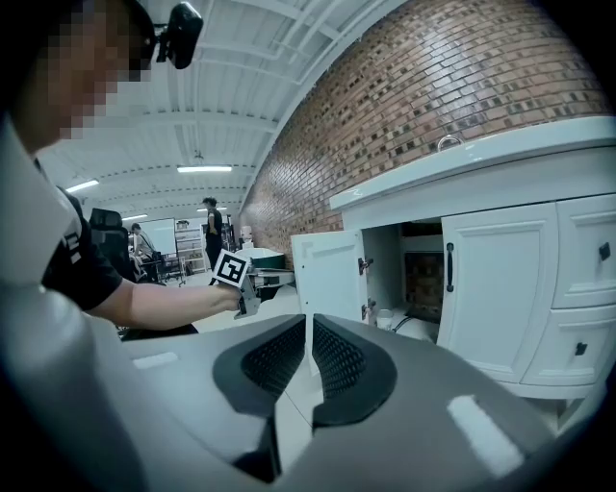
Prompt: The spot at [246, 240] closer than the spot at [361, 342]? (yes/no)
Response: No

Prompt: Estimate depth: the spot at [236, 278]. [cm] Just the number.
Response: 29.0

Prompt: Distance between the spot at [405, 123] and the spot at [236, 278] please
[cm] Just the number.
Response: 110.0

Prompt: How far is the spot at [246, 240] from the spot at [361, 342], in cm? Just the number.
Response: 405.5

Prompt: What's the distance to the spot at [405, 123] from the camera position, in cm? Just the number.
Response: 60.5

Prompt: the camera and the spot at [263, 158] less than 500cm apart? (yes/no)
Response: Yes

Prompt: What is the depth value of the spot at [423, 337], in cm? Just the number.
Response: 42.1

